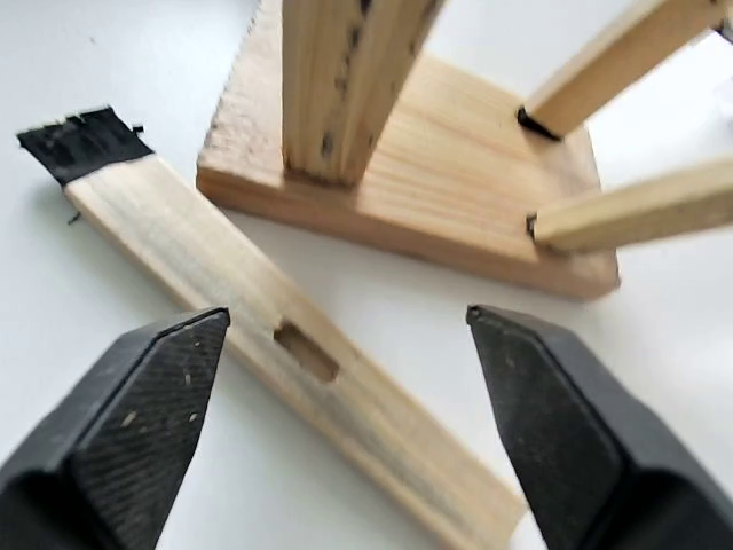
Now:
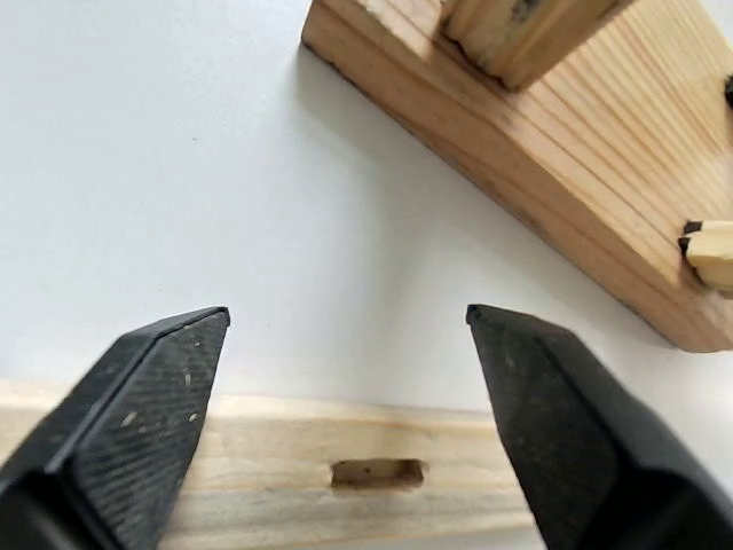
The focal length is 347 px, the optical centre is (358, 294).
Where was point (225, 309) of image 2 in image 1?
on the gripper
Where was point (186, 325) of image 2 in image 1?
on the gripper
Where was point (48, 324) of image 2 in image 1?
[18, 392]
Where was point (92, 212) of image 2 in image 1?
[46, 300]
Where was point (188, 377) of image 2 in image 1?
on the gripper
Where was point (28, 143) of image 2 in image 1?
out of view
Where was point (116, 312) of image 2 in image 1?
[71, 373]
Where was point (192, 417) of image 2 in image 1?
on the gripper
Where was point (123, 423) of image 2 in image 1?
on the gripper
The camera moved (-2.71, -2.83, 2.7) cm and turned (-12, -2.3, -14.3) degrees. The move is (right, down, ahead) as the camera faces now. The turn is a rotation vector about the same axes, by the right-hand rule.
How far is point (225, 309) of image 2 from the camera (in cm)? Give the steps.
In image 1: it moves with the camera, so can't triangulate
Estimated depth ~ 9.5 cm
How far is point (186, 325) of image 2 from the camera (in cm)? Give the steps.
In image 1: it moves with the camera, so can't triangulate
Estimated depth ~ 7.7 cm
